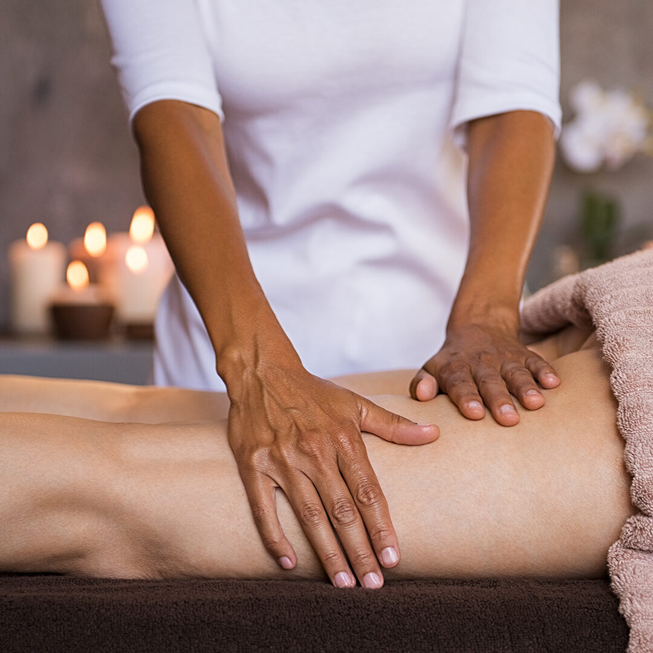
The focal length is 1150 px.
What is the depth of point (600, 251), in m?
1.541
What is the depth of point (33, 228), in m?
1.405
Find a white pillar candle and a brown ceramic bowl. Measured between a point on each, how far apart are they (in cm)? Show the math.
White pillar candle: pixel (34, 279), depth ≈ 138.2 cm
Brown ceramic bowl: pixel (81, 320), depth ≈ 130.0 cm
Difference across the image ≈ 9.0 cm
Depth difference = 138.2 - 130.0 = 8.2 cm
Straight-line distance = √(difference across the image² + depth difference²) = √(9.0² + 8.2²) = 12.2 cm
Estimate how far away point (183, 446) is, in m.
0.696
